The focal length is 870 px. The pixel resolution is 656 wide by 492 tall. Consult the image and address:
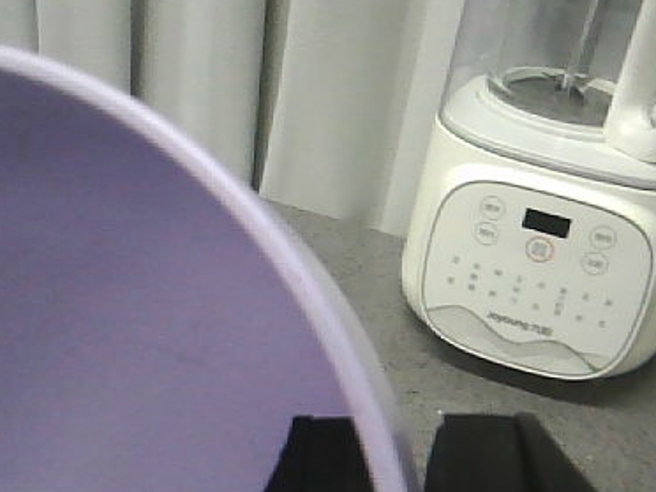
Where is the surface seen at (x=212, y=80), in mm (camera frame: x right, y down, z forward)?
(-104, -151, 812)

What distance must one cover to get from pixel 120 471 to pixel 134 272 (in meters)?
0.040

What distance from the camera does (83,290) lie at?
0.151 meters

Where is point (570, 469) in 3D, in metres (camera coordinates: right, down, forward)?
(0.027, 0.025, 0.096)

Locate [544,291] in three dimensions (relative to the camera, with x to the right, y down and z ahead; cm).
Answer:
(14.1, 3.0, 56.4)

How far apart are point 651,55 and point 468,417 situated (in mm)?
491

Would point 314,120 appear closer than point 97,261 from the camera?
No

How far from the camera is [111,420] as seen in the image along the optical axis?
160mm

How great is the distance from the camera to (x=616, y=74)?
0.575 m

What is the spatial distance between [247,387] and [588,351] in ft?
1.527

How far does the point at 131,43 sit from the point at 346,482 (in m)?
0.801

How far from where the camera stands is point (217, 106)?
32.29 inches

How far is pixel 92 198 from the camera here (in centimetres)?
13.7

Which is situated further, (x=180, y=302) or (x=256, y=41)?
(x=256, y=41)

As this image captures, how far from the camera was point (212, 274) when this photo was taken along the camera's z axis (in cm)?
13.8

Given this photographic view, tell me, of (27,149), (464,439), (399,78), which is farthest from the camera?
(399,78)

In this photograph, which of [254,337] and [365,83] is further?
[365,83]

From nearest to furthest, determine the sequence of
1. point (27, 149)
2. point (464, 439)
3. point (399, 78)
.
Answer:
1. point (464, 439)
2. point (27, 149)
3. point (399, 78)

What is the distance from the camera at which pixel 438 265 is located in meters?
0.589

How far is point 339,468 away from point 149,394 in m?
0.066

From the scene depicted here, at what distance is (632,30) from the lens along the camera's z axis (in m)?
0.552

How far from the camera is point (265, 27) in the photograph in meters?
0.791
